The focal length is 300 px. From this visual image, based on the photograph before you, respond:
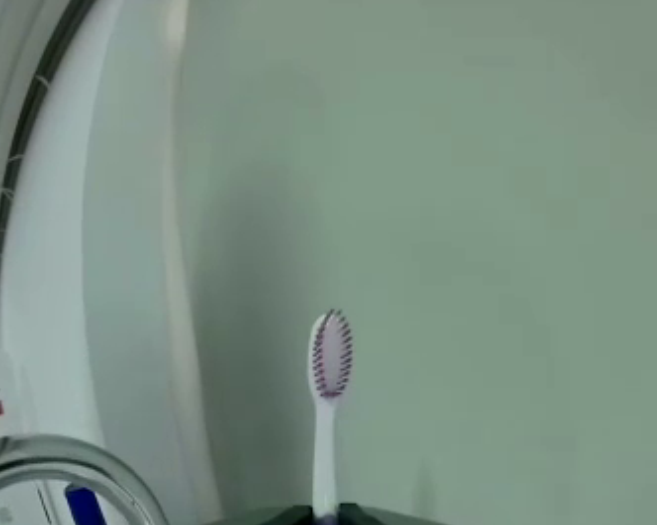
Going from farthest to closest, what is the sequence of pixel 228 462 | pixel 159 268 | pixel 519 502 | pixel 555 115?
pixel 159 268
pixel 228 462
pixel 555 115
pixel 519 502

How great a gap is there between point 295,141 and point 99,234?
30.8cm

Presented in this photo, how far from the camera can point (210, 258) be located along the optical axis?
438mm

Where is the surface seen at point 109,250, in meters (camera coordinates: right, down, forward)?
(-0.322, -0.035, 0.399)

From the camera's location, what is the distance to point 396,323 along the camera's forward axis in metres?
0.278

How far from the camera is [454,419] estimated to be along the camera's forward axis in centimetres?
23.0

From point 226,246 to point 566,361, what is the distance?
0.419 meters

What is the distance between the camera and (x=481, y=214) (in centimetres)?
26.0

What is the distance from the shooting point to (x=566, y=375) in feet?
0.638

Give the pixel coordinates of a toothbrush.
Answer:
[327,424]

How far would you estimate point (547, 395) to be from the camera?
198mm

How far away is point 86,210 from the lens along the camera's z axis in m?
0.387

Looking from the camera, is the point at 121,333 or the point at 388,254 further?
the point at 121,333

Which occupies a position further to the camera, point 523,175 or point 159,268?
point 159,268

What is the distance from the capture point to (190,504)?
332mm

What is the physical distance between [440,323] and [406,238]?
8.7 cm

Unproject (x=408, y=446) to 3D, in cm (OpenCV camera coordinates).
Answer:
(8.0, 17.2, 24.4)

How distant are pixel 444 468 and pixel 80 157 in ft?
2.202
